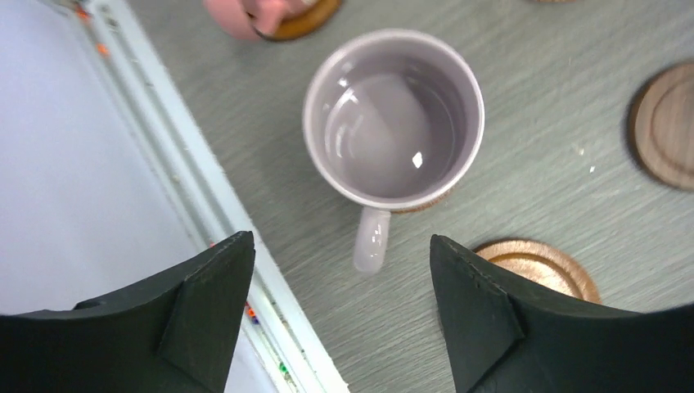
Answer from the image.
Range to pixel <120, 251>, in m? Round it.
The camera is 0.25 m from pixel <120, 251>.
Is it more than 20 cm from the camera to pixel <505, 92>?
Yes
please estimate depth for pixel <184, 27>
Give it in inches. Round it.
Its depth is about 12 in.
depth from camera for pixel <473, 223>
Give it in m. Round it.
It's 0.27 m away.
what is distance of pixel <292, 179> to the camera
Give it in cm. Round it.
The depth is 29 cm.
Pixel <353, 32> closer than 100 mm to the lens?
No
